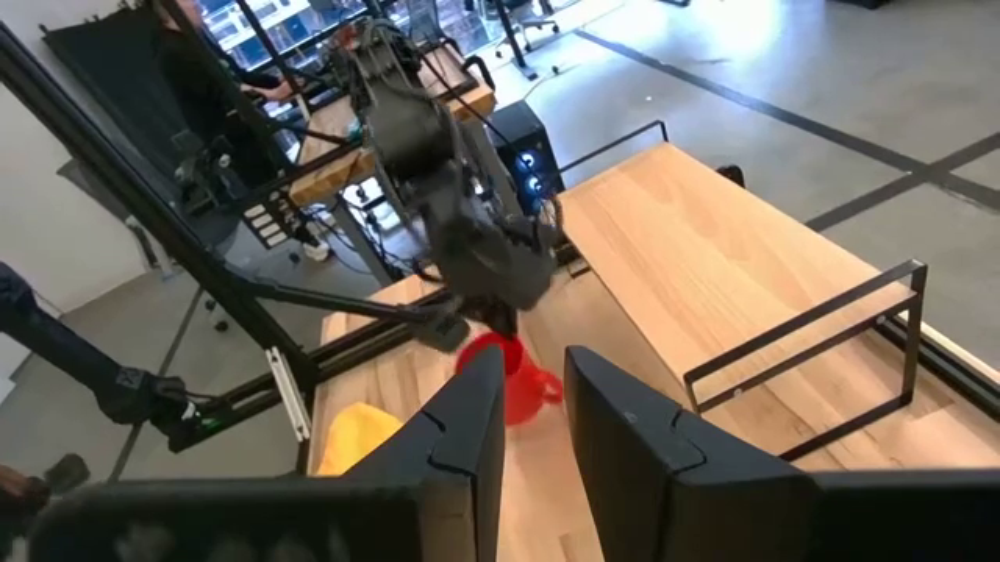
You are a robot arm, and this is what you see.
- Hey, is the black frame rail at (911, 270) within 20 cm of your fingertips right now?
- Nope
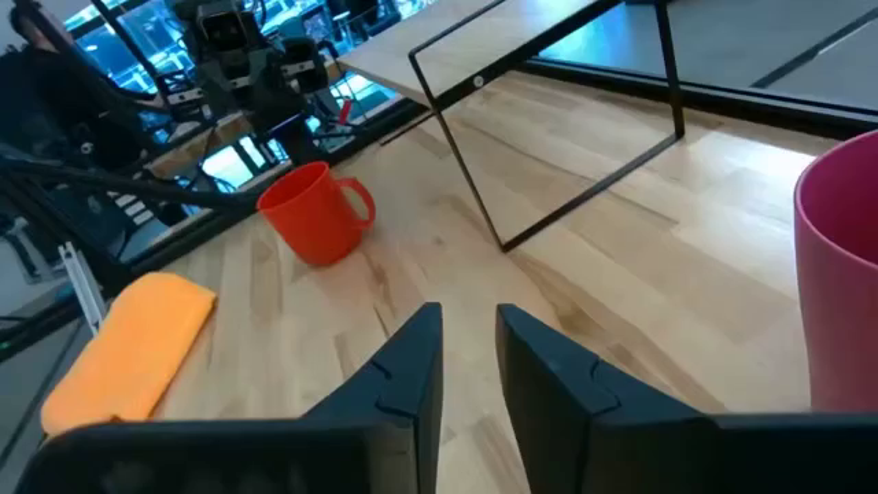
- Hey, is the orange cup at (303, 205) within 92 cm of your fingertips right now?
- Yep
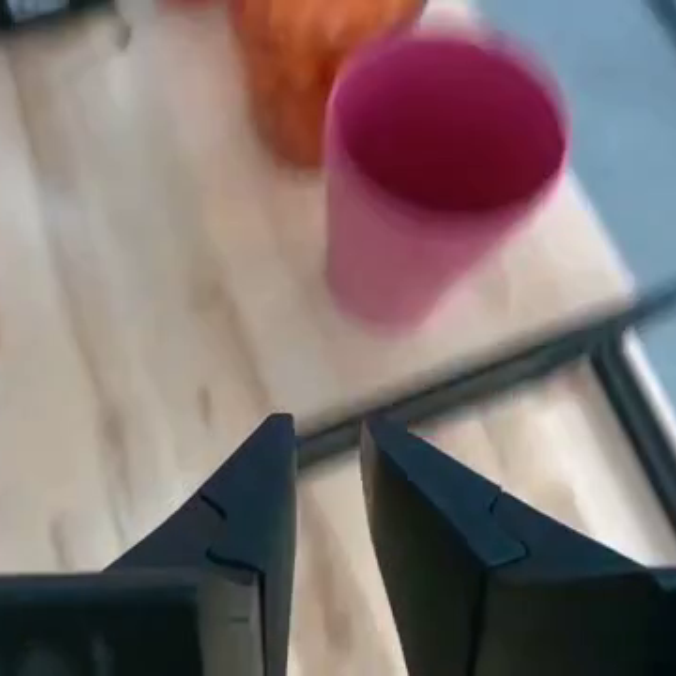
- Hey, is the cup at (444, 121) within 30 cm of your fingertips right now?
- Yep
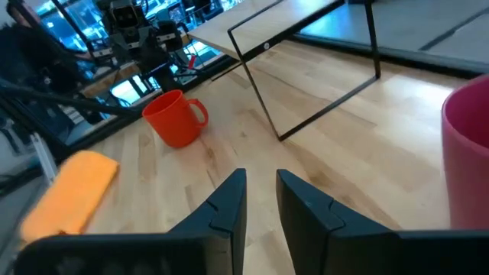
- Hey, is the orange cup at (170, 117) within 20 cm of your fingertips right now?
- Nope
